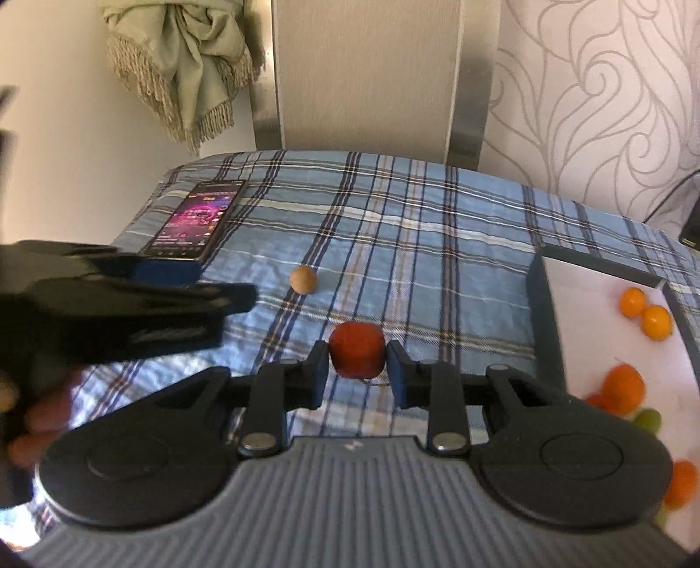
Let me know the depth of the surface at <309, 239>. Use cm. Around 32.1 cm
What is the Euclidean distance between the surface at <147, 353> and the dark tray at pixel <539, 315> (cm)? Around 25.7 cm
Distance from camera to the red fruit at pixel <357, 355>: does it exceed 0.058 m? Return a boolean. True
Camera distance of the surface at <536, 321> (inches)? Around 9.1 in
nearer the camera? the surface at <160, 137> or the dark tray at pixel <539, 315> The dark tray at pixel <539, 315>
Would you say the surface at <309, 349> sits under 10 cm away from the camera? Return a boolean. False
